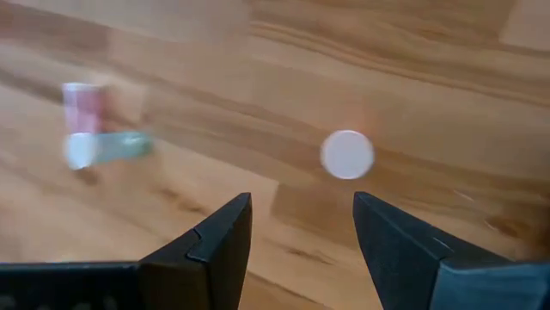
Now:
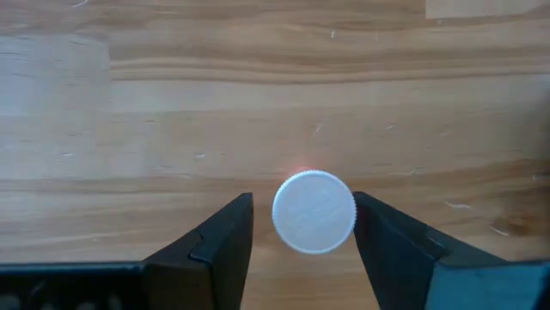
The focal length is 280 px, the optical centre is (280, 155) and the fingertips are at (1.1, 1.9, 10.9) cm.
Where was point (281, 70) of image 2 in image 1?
[365, 56]
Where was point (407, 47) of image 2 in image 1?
[472, 63]
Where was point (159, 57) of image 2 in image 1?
[284, 25]
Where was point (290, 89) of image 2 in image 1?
[366, 72]
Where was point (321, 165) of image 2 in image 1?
[367, 132]
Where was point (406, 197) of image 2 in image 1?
[421, 175]
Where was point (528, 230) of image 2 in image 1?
[516, 233]
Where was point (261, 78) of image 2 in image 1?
[348, 59]
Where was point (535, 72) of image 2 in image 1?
out of view
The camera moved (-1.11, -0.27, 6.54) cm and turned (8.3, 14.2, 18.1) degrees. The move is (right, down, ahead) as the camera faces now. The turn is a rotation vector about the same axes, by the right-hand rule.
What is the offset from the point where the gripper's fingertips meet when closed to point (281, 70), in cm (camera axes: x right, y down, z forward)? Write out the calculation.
Same point in image 1: (365, 56)
Lens distortion: small
Without the rotation = (365, 56) rotated by (-8.3, -14.2, -18.1) degrees = (266, 92)
Shift in y = 92 − 70 = 22 px
Pixels from centre = 92 − 155 = -63 px
Depth = (focal length × move down − pixels from centre × move ahead) ÷ shift = (280 × (-0.27) − (-63) × 6.54) ÷ 22 = (-75.6 − (-412.02)) ÷ 22 = 336.42 ÷ 22 = 15.3 cm
Right of the camera = (x − centre x) × depth ÷ focal length = (281 − 280) × 15.3 ÷ 280 = 0.1 cm
Down from the camera = (y − centre y) × depth ÷ focal length = (70 − 155) × 15.3 ÷ 280 = -4.6 cm
Offset = (right, down, depth) − fingertips = (0.1, -4.6, 15.3) − (1.1, 1.9, 10.9) = (-1.0, -6.5, 4.4) cm
If I closed now, would that point be between the fingertips? no
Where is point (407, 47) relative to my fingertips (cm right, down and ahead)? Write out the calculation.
Same point in image 1: (472, 63)
Lens distortion: small
Without the rotation = (472, 63) rotated by (-8.3, -14.2, -18.1) degrees = (353, 77)
Shift in x = 353 − 407 = -54 px
Pixels from centre = 353 − 280 = 73 px
Depth = (focal length × move right − pixels from centre × move ahead) ÷ shift = (280 × (-1.11) − 73 × 6.54) ÷ (-54) = (-310.8 − 477.42) ÷ (-54) = -788.22 ÷ (-54) = 14.6 cm
Right of the camera = (x − centre x) × depth ÷ focal length = (407 − 280) × 14.6 ÷ 280 = 6.6 cm
Down from the camera = (y − centre y) × depth ÷ focal length = (47 − 155) × 14.6 ÷ 280 = -5.6 cm
Offset = (right, down, depth) − fingertips = (6.6, -5.6, 14.6) − (1.1, 1.9, 10.9) = (5.5, -7.5, 3.7) cm
If I closed now, would that point be between the fingertips? no
